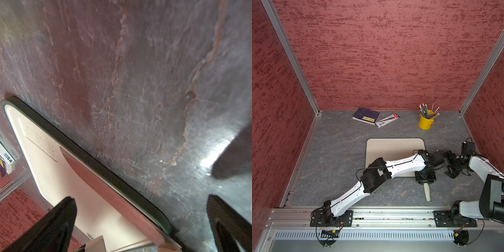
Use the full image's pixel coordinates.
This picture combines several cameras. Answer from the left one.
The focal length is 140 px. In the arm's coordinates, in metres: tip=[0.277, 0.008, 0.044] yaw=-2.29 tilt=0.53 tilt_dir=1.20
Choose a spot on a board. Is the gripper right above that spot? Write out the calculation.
Board: at (44, 167)
Going straight down, the gripper lands at: (161, 164)
Gap right in the picture ~ -0.225 m
Gap up in the picture ~ -0.129 m
Picture right, in the arm's axes = (cos(yaw), sin(yaw)) = (cos(-2.29), sin(-2.29)) = (-0.659, -0.752)
Picture up, in the arm's axes = (-sin(yaw), cos(yaw)) = (0.752, -0.659)
Move = gap right * picture right + gap up * picture up = -0.225 * (-0.659, -0.752) + (-0.129) * (0.752, -0.659) = (0.051, 0.254) m
New position = tip + move = (0.277, 0.008) + (0.051, 0.254) = (0.328, 0.262) m
Length of the move = sqrt(0.051**2 + 0.254**2) = 0.259 m
Lined up (within 0.02 m)? 0.259 >= 0.02, so no
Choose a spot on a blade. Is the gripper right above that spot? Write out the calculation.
Blade: at (97, 179)
Going straight down, the gripper lands at: (161, 164)
Gap right in the picture ~ -0.074 m
Gap up in the picture ~ -0.058 m
Picture right, in the arm's axes = (cos(yaw), sin(yaw)) = (cos(-2.29), sin(-2.29)) = (-0.659, -0.752)
Picture up, in the arm's axes = (-sin(yaw), cos(yaw)) = (0.752, -0.659)
Move = gap right * picture right + gap up * picture up = -0.074 * (-0.659, -0.752) + (-0.058) * (0.752, -0.659) = (0.005, 0.094) m
New position = tip + move = (0.277, 0.008) + (0.005, 0.094) = (0.282, 0.102) m
Length of the move = sqrt(0.005**2 + 0.094**2) = 0.094 m
Lined up (within 0.02 m)? 0.094 >= 0.02, so no
